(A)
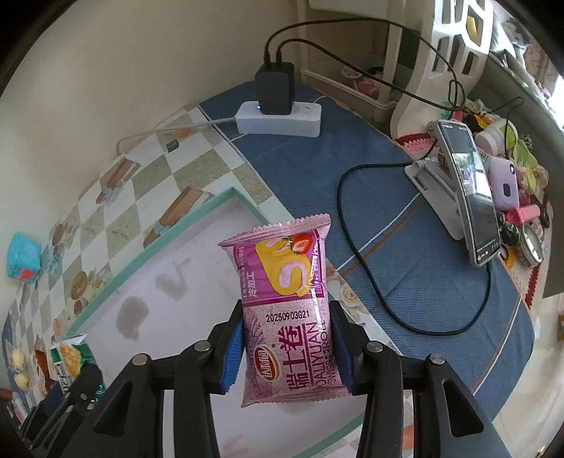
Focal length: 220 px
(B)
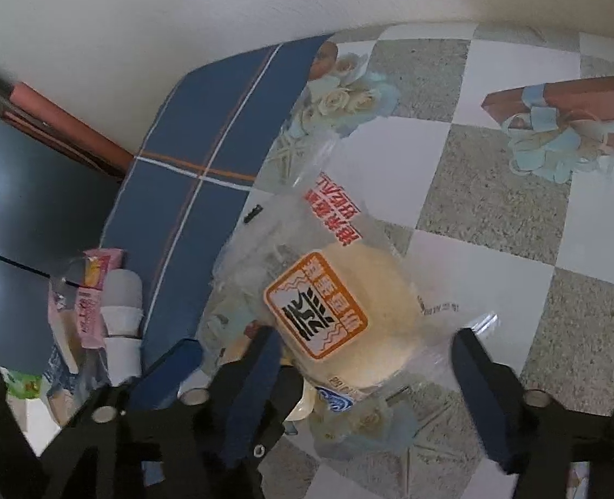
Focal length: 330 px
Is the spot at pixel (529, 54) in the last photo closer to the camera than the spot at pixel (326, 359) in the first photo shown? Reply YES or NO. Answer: NO.
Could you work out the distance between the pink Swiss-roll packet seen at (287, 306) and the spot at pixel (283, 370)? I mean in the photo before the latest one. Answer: Approx. 3.0 centimetres.
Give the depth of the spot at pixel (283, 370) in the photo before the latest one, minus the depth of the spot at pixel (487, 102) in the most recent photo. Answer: -5.6 centimetres.
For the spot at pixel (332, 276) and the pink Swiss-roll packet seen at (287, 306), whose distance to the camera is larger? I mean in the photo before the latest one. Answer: The spot at pixel (332, 276).
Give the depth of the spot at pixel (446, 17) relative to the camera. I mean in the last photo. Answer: Approx. 17.1 centimetres.
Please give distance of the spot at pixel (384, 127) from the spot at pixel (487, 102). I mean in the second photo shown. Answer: Approx. 6.0 centimetres.
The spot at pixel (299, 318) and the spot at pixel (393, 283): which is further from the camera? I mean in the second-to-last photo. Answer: The spot at pixel (393, 283).
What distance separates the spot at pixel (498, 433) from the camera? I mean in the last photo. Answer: Approx. 6.5 centimetres.
